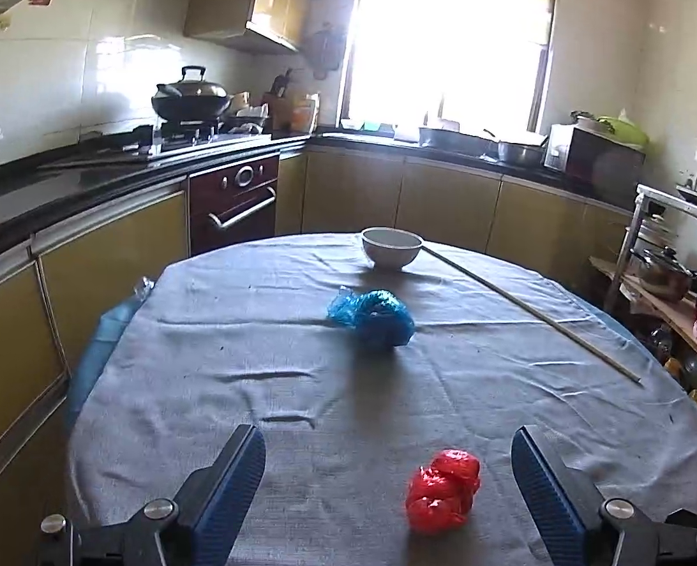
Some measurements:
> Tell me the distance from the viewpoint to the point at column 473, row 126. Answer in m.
2.107
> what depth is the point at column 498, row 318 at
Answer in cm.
59.5
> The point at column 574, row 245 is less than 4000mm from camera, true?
yes
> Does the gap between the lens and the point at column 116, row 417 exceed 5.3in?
yes
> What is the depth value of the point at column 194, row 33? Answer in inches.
53.0
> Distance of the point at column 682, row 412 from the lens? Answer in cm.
36.9
